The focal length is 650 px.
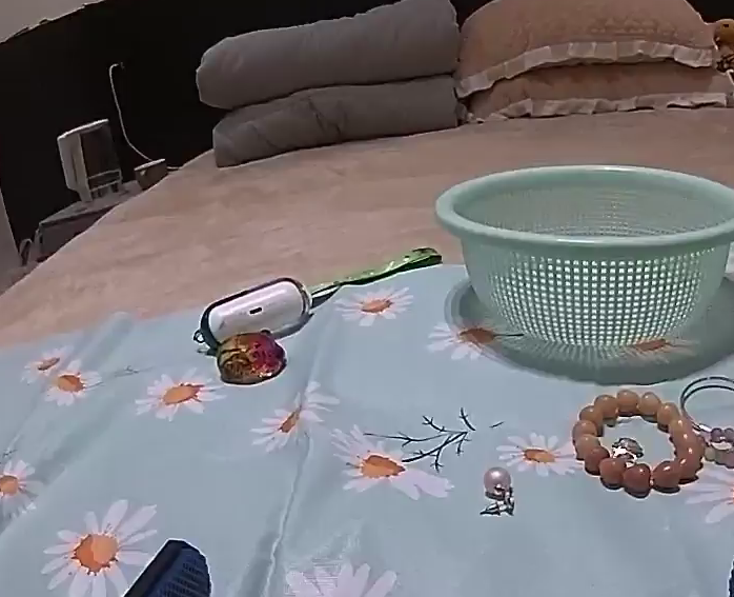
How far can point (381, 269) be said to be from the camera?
1.769 feet

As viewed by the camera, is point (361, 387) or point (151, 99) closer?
point (361, 387)

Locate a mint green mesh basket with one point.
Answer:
(595, 254)

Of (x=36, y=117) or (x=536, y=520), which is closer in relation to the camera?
(x=536, y=520)

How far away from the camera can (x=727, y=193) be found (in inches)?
15.48

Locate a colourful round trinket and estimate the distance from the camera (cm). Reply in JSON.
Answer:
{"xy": [253, 356], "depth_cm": 42.3}

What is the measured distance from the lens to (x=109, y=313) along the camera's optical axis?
24.43 inches

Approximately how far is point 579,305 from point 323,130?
1257mm

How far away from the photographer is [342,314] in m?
0.475

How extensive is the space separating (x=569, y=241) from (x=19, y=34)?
7.702ft

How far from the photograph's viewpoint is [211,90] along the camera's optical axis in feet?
5.015

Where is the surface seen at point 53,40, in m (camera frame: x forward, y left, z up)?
(1.960, 1.122, 0.911)

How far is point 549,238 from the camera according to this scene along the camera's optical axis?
0.326m

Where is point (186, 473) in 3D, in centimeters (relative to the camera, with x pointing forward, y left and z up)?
(32.3, 9.7, -8.9)

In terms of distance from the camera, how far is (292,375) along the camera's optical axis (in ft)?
1.364

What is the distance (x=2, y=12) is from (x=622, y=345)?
2.475 m

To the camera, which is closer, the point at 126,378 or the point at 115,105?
the point at 126,378

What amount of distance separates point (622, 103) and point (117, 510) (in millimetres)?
1477

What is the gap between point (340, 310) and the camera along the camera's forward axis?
0.479m

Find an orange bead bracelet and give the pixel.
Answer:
(637, 454)

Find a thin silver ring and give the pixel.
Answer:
(721, 396)
